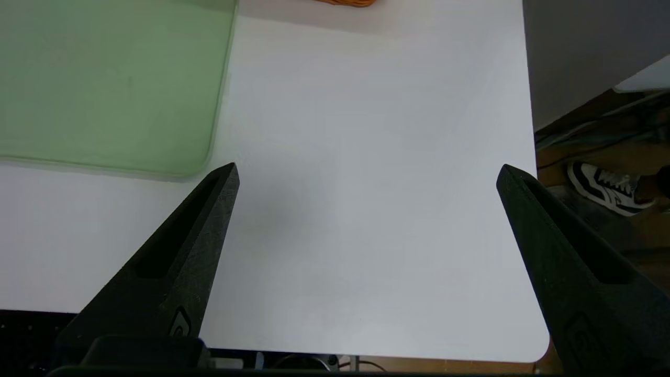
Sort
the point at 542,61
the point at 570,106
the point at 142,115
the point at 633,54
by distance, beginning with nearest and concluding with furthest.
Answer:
the point at 142,115 → the point at 633,54 → the point at 542,61 → the point at 570,106

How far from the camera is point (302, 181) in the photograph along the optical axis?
391 millimetres

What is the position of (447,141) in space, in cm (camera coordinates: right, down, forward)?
(13.9, -6.2, 43.1)

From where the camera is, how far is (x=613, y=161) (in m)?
1.349

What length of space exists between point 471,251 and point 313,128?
23.7 centimetres

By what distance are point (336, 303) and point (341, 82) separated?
0.266 metres

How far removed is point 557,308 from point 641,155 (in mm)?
1748

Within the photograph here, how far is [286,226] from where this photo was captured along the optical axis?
37.7 centimetres

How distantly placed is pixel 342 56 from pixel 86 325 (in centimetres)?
42.8

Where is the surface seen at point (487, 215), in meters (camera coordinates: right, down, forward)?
(0.183, 0.030, 0.415)

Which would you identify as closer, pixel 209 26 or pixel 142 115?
pixel 142 115

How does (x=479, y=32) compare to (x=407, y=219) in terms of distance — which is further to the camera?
(x=479, y=32)

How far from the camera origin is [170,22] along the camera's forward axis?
41.2cm

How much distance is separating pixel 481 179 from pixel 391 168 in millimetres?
116

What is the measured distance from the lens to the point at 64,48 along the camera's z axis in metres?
0.384

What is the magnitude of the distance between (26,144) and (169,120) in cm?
14.4

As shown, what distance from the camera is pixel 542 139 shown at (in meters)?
1.330

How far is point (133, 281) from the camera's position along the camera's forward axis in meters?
0.071

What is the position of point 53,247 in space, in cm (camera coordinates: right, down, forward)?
(-28.6, 5.7, 33.8)

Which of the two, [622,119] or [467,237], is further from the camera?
[622,119]

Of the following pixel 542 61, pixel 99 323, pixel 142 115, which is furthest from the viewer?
pixel 542 61

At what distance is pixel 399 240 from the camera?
0.391 meters

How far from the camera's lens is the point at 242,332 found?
13.59 inches
